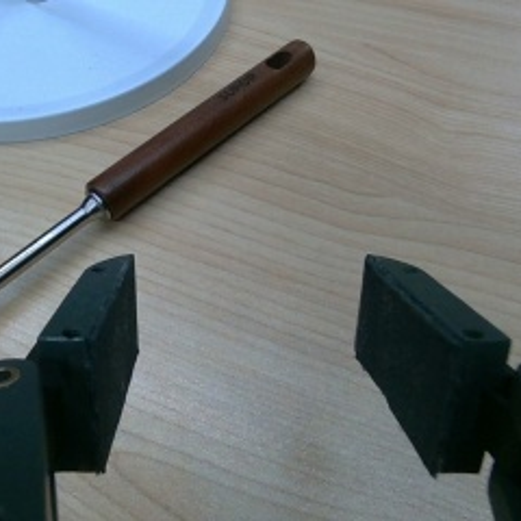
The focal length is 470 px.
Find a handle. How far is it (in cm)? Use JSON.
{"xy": [194, 135], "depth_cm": 19.1}
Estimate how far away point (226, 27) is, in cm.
25.1
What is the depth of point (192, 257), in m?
0.177
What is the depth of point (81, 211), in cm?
17.4
